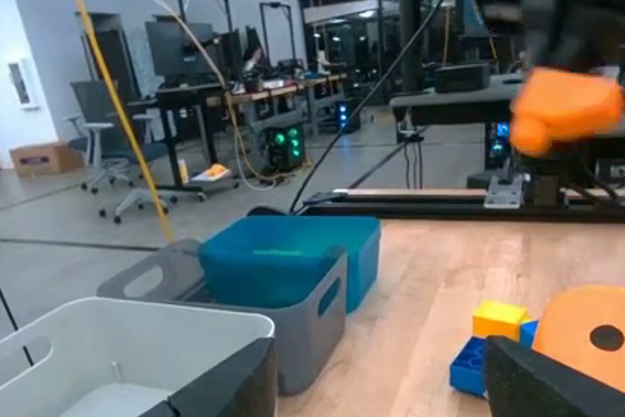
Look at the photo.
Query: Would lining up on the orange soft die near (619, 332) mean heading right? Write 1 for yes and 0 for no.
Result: 1
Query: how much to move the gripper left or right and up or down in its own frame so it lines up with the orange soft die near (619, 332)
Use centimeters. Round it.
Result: You'd move 15 centimeters right and 7 centimeters down.
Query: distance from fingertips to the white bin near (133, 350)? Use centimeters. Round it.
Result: Roughly 35 centimeters.
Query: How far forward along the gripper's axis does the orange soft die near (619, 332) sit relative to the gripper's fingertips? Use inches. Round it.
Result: Estimated 6 inches.
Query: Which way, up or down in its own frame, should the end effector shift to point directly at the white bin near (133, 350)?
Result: It's down in the gripper's frame.
